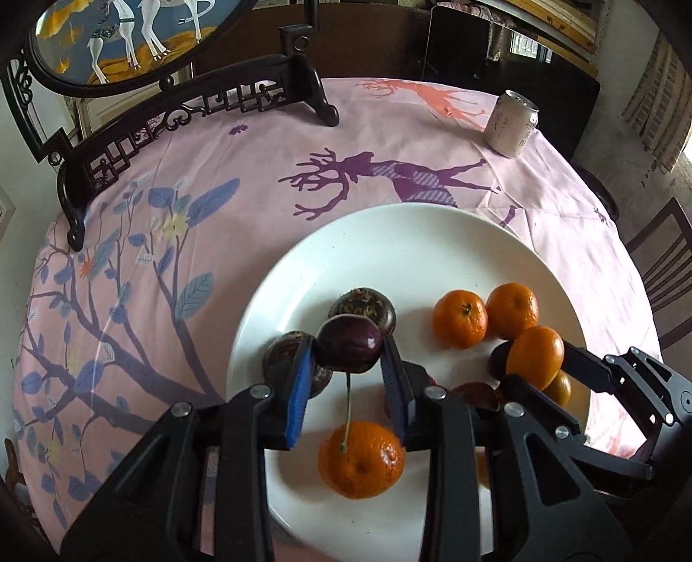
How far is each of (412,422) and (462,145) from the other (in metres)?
0.341

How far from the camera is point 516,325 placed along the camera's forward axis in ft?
0.483

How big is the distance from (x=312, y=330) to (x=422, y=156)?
0.231 metres

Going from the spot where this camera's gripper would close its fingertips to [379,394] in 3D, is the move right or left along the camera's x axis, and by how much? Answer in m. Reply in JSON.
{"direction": "right", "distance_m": 0.021}

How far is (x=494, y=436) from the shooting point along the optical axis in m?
0.064

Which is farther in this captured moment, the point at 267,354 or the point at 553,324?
the point at 553,324

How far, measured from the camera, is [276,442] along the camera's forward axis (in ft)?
0.216

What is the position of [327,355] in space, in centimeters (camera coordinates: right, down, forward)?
(-0.8, 3.4, 11.0)

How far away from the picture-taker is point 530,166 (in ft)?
0.975

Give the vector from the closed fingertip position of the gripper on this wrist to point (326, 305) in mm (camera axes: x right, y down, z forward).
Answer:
(-13, -14, 43)

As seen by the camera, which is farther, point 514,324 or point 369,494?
point 514,324

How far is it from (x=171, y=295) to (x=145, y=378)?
72 millimetres

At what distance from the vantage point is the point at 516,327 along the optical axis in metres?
0.147

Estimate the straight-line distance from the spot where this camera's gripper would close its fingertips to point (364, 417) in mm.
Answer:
55

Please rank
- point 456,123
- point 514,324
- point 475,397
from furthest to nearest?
point 456,123 > point 514,324 > point 475,397

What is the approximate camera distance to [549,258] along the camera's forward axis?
216mm

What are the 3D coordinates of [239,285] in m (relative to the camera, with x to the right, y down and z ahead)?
(-0.079, 0.008, 0.187)

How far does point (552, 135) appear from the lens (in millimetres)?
905

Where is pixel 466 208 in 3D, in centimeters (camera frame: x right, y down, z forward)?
(11.6, -6.4, 23.4)

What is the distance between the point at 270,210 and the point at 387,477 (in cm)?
21.4

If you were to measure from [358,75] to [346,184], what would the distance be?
2.781 ft

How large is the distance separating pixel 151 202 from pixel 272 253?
0.565 ft

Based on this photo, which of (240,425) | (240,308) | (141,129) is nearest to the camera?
(240,425)

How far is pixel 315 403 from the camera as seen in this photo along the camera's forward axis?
0.147 m

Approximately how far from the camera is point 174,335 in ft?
0.546

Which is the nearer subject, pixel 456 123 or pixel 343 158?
pixel 343 158

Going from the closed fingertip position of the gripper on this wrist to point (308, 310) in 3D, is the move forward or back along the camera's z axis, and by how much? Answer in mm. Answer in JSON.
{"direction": "forward", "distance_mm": 37}
